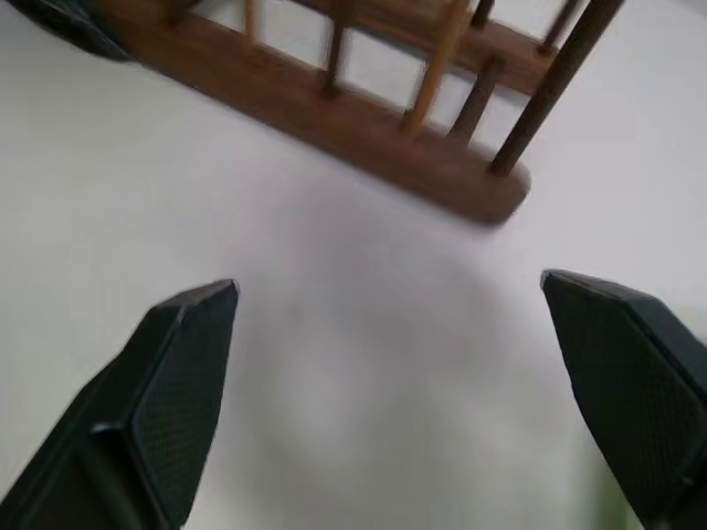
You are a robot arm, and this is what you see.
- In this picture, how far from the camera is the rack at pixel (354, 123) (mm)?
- 188 mm
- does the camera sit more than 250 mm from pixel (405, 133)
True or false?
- false
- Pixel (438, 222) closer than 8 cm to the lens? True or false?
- false
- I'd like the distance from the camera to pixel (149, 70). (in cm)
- 20.2 cm
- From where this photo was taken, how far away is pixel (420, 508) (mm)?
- 129 mm
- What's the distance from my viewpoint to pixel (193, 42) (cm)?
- 19.9 cm
